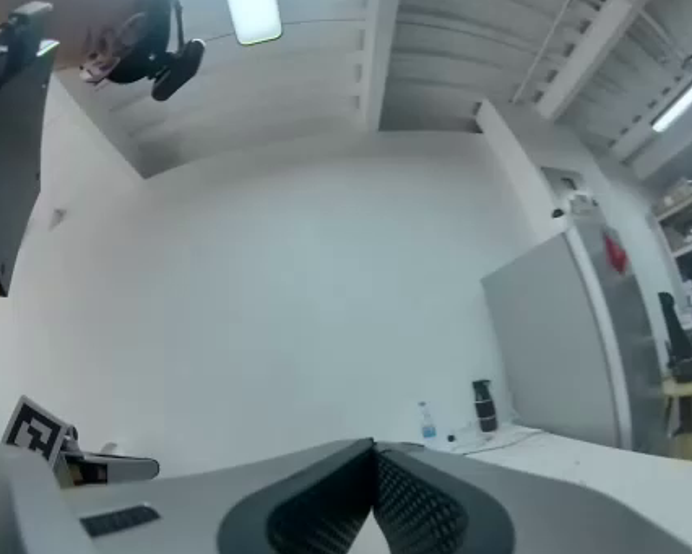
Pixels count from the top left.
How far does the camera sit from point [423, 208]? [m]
1.423 m
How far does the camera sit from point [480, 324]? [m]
1.139 m
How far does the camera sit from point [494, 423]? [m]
0.872 m
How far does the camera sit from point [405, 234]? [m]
1.355 m
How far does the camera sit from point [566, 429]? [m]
0.595 m
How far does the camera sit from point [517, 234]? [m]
1.351 m
